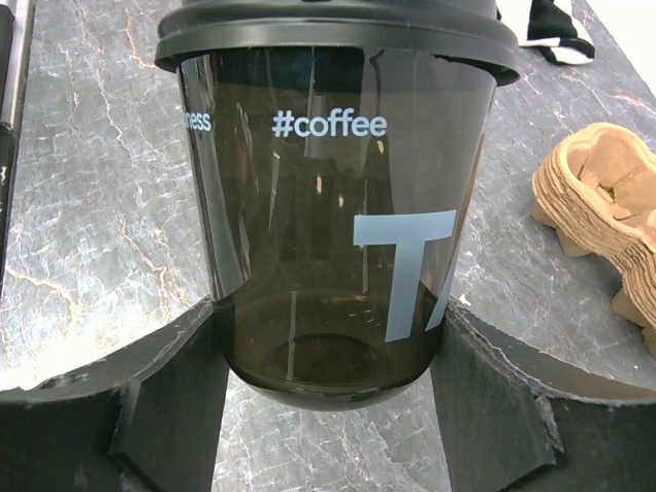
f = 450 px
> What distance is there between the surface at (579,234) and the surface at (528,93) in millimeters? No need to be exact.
Best guess: 226 millimetres.
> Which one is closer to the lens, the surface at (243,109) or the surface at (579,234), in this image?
The surface at (243,109), by the look of it.
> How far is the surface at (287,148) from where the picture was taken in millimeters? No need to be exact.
87 millimetres from the camera.
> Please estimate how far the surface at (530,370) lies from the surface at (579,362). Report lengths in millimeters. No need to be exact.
Close to 340 millimetres.
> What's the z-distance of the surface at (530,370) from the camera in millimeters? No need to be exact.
The surface at (530,370) sits about 79 millimetres away.
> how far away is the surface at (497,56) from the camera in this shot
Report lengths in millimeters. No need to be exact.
87 millimetres.
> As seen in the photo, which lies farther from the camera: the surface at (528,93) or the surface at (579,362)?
The surface at (528,93) is further away.
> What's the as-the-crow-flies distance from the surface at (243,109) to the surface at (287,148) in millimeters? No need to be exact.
My estimate is 11 millimetres.
